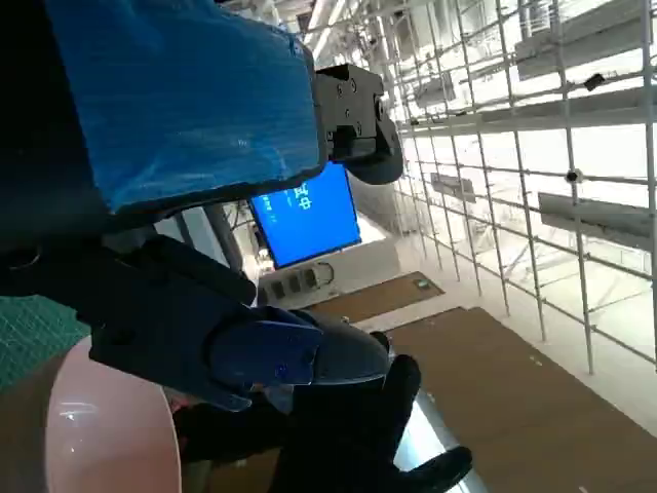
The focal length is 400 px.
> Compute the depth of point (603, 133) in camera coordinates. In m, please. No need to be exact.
Somewhere near 2.67 m.
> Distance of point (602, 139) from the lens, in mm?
I'd estimate 2698 mm.
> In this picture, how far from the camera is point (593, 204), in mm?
It's roughly 2919 mm from the lens.
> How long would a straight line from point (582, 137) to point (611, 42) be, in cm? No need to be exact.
Close to 66 cm.
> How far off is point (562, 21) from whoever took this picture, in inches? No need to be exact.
About 105 in from the camera.
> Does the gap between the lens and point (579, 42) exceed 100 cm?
Yes
